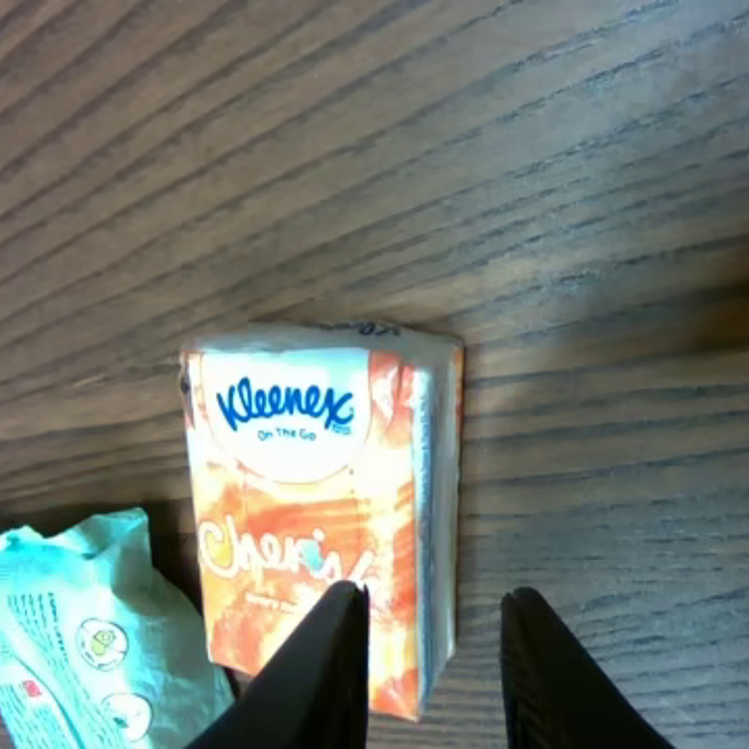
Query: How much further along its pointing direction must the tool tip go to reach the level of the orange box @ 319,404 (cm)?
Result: 3.4 cm
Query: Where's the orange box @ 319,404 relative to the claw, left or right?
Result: left
